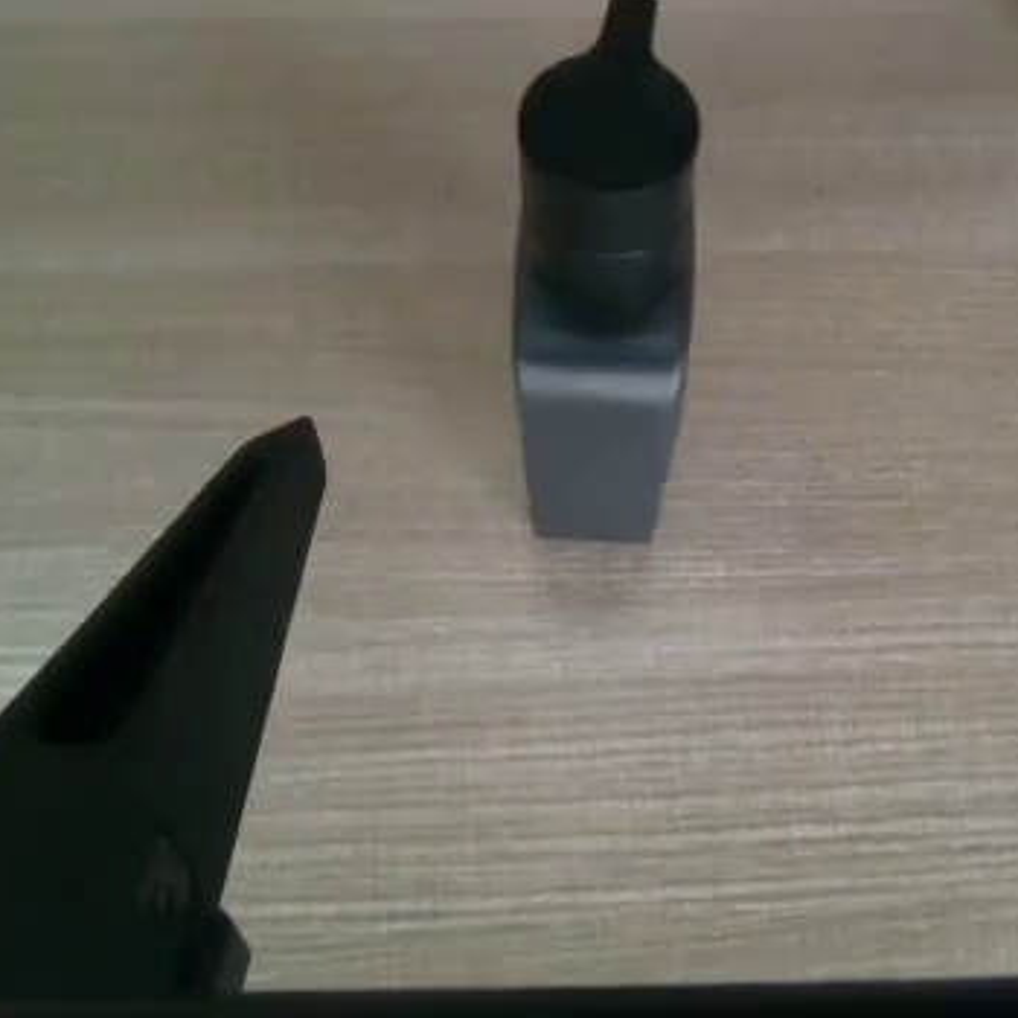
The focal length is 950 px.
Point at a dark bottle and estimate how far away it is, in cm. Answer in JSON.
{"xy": [609, 106], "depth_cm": 15.9}
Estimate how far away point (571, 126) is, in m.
0.157
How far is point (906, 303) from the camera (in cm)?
30.2
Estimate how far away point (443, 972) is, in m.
0.220
